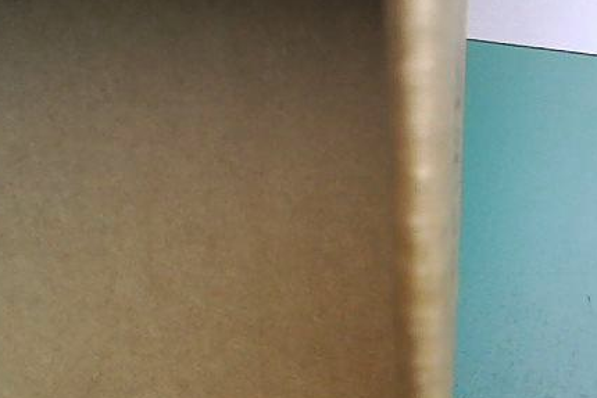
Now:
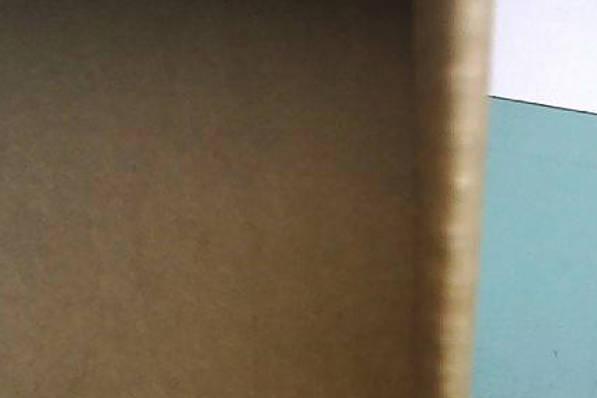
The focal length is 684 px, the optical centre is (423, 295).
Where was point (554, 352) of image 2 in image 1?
[587, 298]
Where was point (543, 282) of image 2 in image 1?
[582, 229]
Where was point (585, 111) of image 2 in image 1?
out of view
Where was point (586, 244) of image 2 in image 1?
out of view
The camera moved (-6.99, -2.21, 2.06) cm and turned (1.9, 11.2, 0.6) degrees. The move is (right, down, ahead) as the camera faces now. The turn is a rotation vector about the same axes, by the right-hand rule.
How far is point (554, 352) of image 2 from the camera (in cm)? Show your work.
Match in image 1: (587, 298)
Lens distortion: small
Corrected for the turn = (587, 298) rotated by (-1.9, -11.2, -0.6) degrees = (450, 319)
Shift in x = 450 - 554 = -104 px
Pixels from centre = 450 - 423 = 27 px
Depth = (focal length * move right - pixels from centre * move ahead) / shift = (684 * (-6.99) - 27 * 2.06) / (-104) = (-4781.16 - 55.62) / (-104) = -4836.78 / (-104) = 46.5 cm
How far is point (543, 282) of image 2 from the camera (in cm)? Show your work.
Match in image 1: (582, 229)
Lens distortion: small
Corrected for the turn = (582, 229) rotated by (-1.9, -11.2, -0.6) degrees = (445, 252)
Shift in x = 445 - 543 = -98 px
Pixels from centre = 445 - 423 = 22 px
Depth = (focal length * move right - pixels from centre * move ahead) / shift = (684 * (-6.99) - 22 * 2.06) / (-98) = (-4781.16 - 45.32) / (-98) = -4826.48 / (-98) = 49.2 cm
